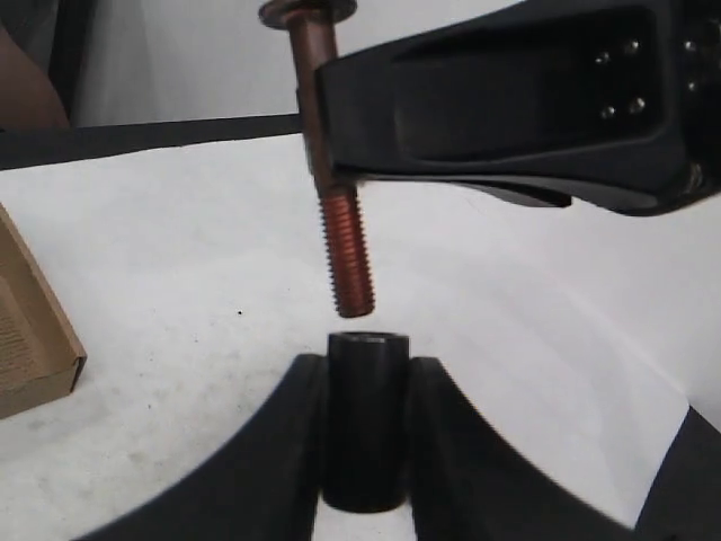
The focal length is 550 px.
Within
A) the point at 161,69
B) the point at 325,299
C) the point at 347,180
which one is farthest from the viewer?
the point at 161,69

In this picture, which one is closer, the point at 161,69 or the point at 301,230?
the point at 301,230

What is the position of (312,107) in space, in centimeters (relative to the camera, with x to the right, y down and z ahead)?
(-1.0, -2.9, 11.6)

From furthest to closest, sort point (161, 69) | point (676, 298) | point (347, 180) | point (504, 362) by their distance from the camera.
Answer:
point (161, 69) > point (676, 298) > point (504, 362) > point (347, 180)

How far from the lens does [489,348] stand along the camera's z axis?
0.612 metres

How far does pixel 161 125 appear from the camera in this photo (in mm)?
645

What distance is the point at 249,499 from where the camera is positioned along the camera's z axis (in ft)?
0.216

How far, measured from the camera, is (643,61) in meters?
0.113

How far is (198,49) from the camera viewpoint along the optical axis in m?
1.172

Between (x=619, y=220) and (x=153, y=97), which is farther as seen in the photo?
(x=153, y=97)

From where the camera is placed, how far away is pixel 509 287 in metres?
0.725

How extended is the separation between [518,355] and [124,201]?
17.50 inches

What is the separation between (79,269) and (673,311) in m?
0.682

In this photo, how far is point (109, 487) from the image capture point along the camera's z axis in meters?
0.344

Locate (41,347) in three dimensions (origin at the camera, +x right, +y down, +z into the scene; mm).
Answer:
(-219, 69, 385)

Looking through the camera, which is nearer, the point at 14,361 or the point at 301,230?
the point at 14,361

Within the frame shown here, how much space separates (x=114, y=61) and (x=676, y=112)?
1.514m

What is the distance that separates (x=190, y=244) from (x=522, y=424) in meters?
0.365

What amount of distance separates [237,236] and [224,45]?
69.5cm

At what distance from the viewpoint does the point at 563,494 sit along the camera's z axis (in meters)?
0.071

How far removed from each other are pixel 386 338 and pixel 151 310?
1.251ft

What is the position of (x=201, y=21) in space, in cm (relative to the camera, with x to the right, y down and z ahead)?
(-32.7, -45.8, 114.3)

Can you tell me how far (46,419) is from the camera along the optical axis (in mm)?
356
